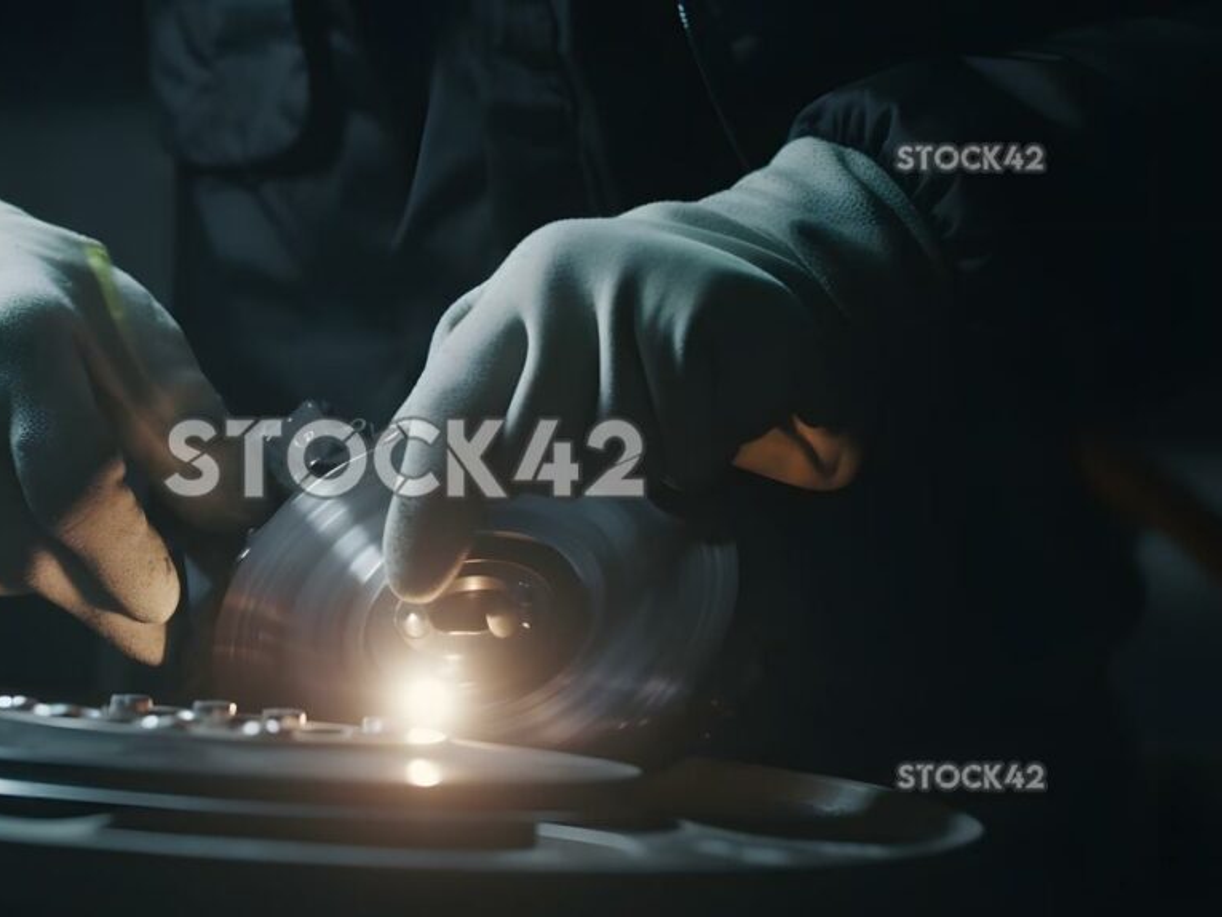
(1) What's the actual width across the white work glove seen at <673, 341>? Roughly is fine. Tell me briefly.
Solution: Roughly 9 cm.
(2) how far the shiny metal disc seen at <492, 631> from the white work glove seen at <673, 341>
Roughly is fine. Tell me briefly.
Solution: Roughly 12 cm in a straight line.
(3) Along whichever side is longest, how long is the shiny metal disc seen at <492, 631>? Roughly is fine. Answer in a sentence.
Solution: It comes to about 18 cm.
